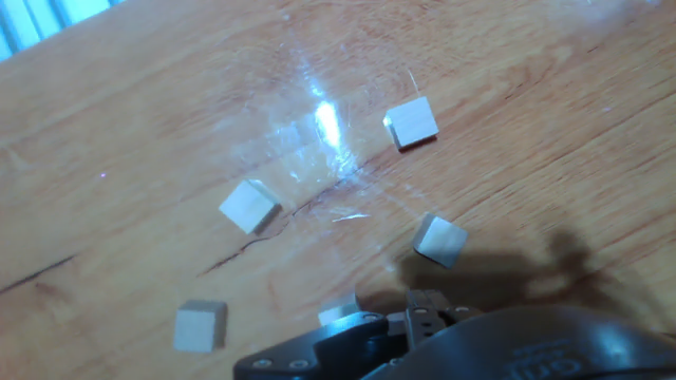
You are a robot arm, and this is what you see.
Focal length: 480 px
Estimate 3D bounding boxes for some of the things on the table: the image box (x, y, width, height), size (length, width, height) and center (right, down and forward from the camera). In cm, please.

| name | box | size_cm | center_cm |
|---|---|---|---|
| white wooden cube | [173, 300, 54, 53] | [3.4, 3.3, 3.2] | [-10.3, 10.3, 37.1] |
| white wooden cube | [220, 179, 61, 55] | [3.3, 3.1, 3.0] | [-6.6, 1.3, 37.0] |
| white wooden cube | [413, 213, 55, 55] | [3.2, 3.1, 2.8] | [7.7, 3.8, 36.7] |

